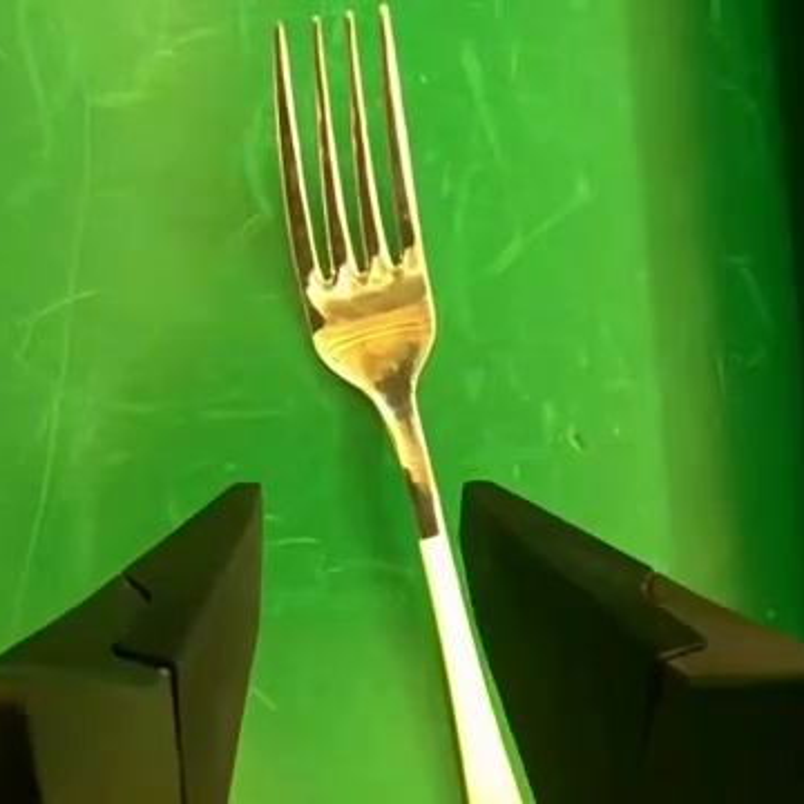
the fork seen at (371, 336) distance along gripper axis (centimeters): 3.8
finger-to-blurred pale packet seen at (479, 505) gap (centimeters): no blurred pale packet in this image
